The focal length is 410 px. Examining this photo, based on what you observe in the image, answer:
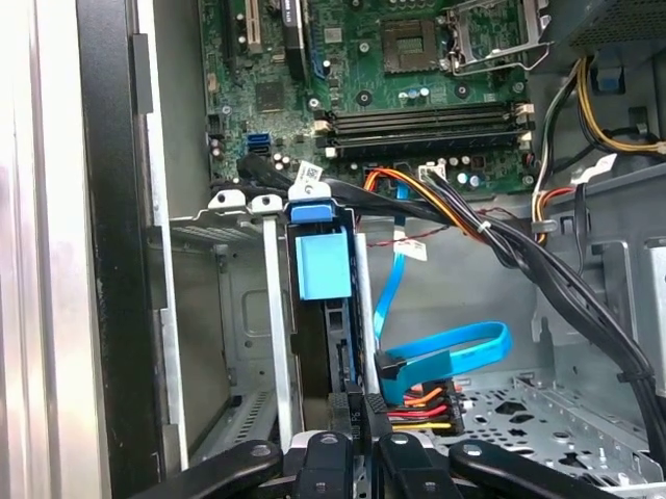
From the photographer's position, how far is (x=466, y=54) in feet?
1.019

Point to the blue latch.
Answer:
(319,265)

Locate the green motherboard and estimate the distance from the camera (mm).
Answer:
[415, 61], 316 mm

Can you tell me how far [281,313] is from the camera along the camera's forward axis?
175 millimetres

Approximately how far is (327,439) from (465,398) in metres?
0.224

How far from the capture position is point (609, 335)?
20.2 centimetres

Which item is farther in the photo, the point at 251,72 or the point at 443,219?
the point at 251,72

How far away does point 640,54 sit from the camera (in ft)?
1.008

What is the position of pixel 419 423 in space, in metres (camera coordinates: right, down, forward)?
(0.038, 0.071, 0.173)

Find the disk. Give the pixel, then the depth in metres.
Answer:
(333, 355), 0.176 metres

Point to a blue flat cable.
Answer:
[449,355]

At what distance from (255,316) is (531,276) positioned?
0.658 ft

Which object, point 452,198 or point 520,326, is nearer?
point 452,198

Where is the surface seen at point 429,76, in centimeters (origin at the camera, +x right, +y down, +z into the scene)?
(7.6, -13.7, 31.7)

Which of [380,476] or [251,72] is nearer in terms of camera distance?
[380,476]

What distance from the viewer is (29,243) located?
0.333 m

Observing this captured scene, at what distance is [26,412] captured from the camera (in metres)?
0.328

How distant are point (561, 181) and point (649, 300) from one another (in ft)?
0.581

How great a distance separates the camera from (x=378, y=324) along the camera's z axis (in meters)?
0.257

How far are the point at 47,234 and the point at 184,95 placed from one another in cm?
18.0

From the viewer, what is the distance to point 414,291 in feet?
1.091
